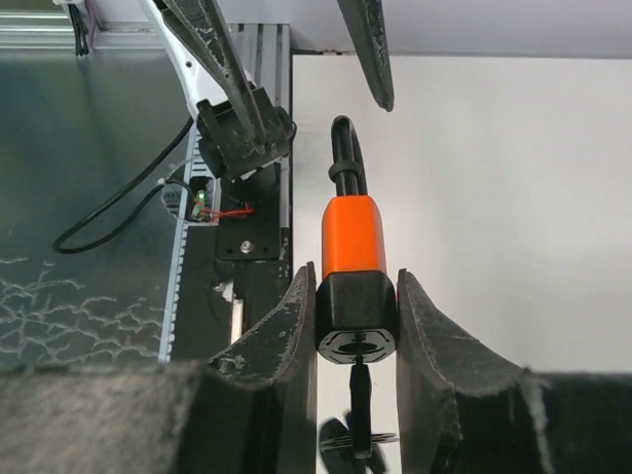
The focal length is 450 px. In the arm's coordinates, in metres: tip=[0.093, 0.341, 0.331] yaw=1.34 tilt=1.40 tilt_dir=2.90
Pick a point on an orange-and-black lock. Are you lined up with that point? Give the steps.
Orange-and-black lock: pixel (356, 303)
Going straight down, the gripper lands at: (362, 277)
Offset right in the image: about -0.004 m
Offset up in the image: about -0.019 m
Image right, in the arm's axes = (cos(yaw), sin(yaw)) = (cos(1.34), sin(1.34)) = (0.229, 0.973)
Image up, in the arm's axes = (-sin(yaw), cos(yaw)) = (-0.973, 0.229)
Move = offset right * image right + offset up * image up = -0.004 * (0.229, 0.973) + (-0.019) * (-0.973, 0.229) = (0.018, -0.008) m
New position = tip + move = (0.093, 0.341) + (0.018, -0.008) = (0.111, 0.333) m
Length of the move = sqrt(0.018^2 + (-0.008)^2) = 0.01970 m
Lined up (within 0.02 m)? 0.01970 < 0.02, so yes
